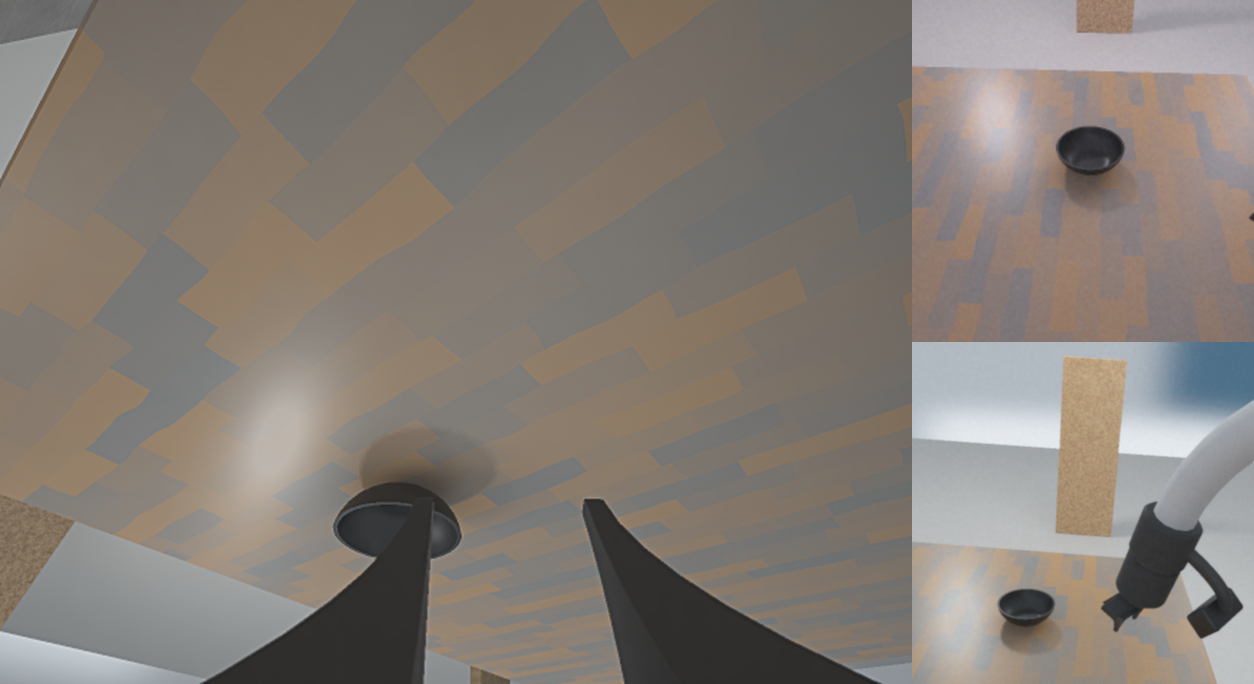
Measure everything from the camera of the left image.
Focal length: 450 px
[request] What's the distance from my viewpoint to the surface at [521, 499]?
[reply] around 33.6 centimeters
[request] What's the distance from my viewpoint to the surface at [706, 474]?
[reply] around 30.7 centimeters
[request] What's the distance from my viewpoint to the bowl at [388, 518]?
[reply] around 35.0 centimeters
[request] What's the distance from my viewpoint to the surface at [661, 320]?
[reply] around 21.9 centimeters
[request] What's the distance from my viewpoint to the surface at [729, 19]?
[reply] around 14.0 centimeters
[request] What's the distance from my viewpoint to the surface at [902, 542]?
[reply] around 36.4 centimeters
